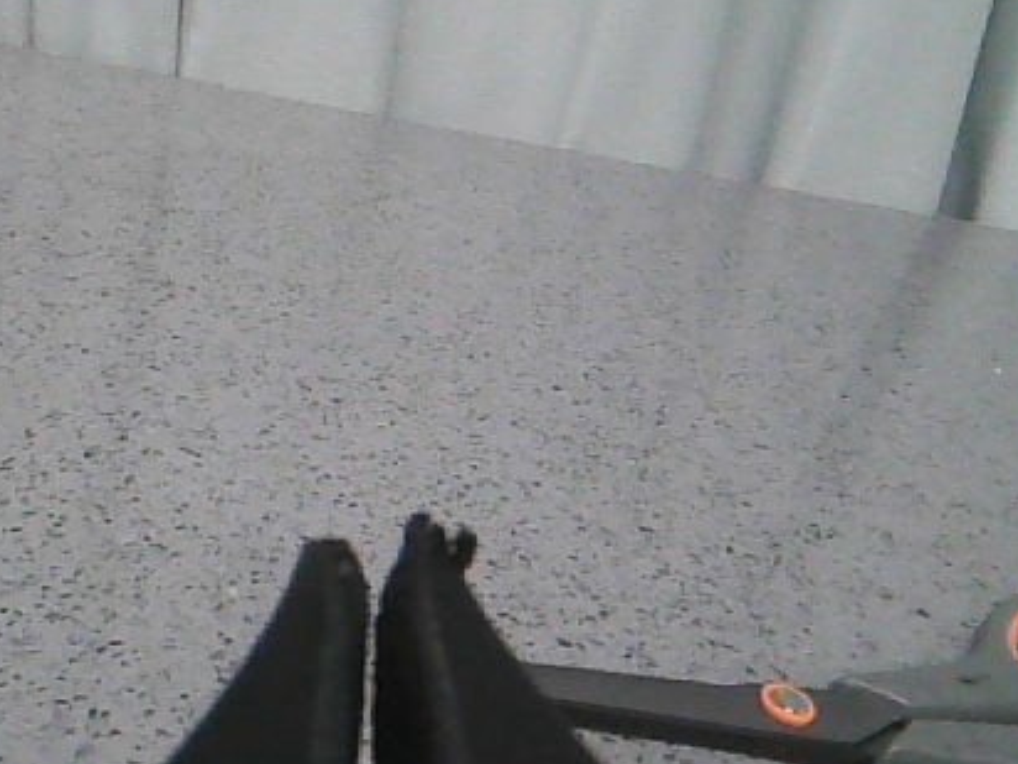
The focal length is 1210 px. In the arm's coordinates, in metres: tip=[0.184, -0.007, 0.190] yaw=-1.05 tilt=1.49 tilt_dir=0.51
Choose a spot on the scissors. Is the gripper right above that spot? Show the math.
Scissors: pixel (979, 730)
Spot straight below the gripper: below the picture
Offset right in the picture: about 0.139 m
Offset up in the picture: about 0.092 m
Picture right, in the arm's axes = (cos(yaw), sin(yaw)) = (cos(-1.05), sin(-1.05)) = (0.498, -0.867)
Picture up, in the arm's axes = (-sin(yaw), cos(yaw)) = (0.867, 0.498)
Move = offset right * picture right + offset up * picture up = 0.139 * (0.498, -0.867) + 0.092 * (0.867, 0.498) = (0.149, -0.075) m
Goal = tip + move = (0.184, -0.007) + (0.149, -0.075) = (0.333, -0.082) m
Distance to move = sqrt(0.149^2 + (-0.075)^2) = 0.167 m
Lined up (within 0.02 m)? 0.167 >= 0.02, so no
